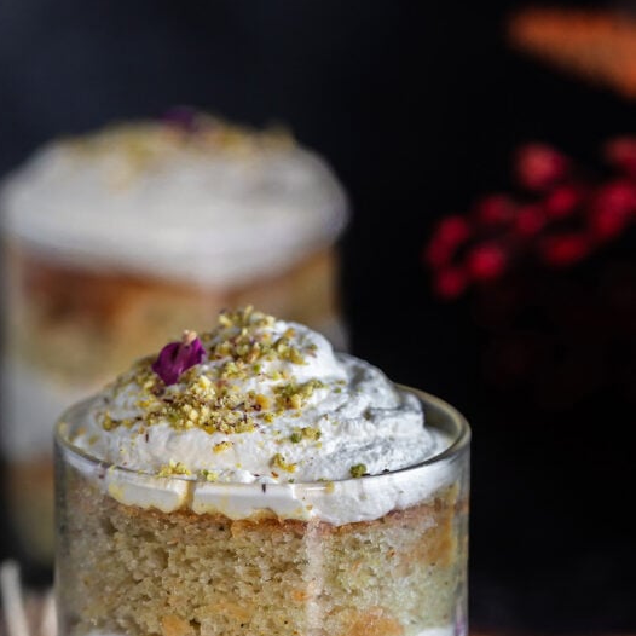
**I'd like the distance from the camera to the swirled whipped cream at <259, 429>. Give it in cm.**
48.3 centimeters.

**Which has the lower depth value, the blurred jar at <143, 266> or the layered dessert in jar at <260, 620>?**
The layered dessert in jar.

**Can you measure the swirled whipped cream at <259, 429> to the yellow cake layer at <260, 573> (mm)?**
24 millimeters.

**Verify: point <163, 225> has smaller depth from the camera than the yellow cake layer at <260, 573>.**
No.

